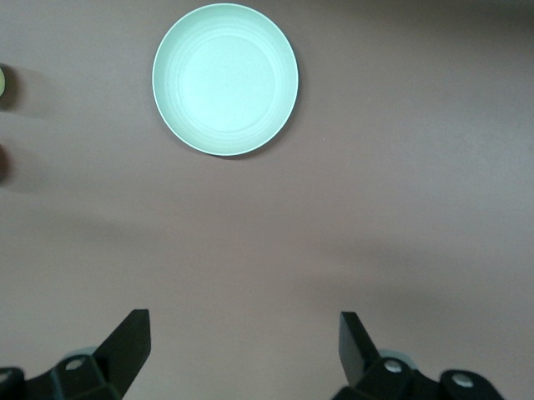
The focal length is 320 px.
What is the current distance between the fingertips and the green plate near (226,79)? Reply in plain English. The straight-line distance between the gripper tips and the green plate near (226,79) is 44.0 cm.
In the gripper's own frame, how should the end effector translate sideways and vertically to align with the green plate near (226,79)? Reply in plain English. The alignment correction needed for the green plate near (226,79) in the gripper's frame is 5.4 cm left and 21.3 cm up.
